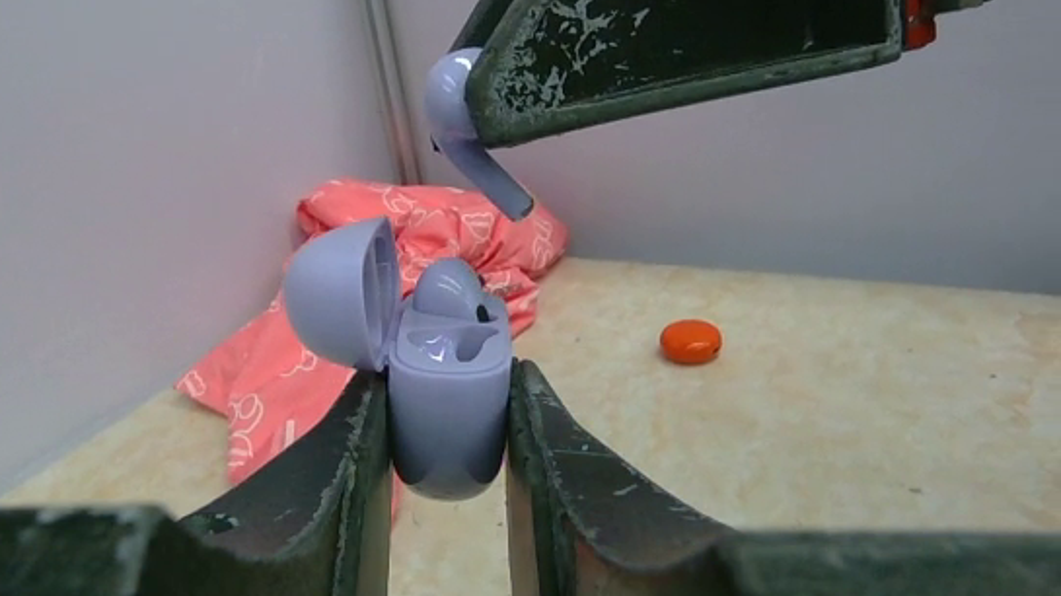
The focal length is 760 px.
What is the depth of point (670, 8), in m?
0.131
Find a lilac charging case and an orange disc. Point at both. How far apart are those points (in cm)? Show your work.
Lilac charging case: pixel (444, 353), depth ≈ 12.2 cm
Orange disc: pixel (686, 339), depth ≈ 61.6 cm
Gap in the image plane ≈ 19.7 cm
Depth gap = 61.6 - 12.2 = 49.4 cm
Straight-line distance = √(gap in the image plane² + depth gap²) = √(19.7² + 49.4²) = 53.2 cm
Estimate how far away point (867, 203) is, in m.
0.702
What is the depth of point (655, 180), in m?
0.812
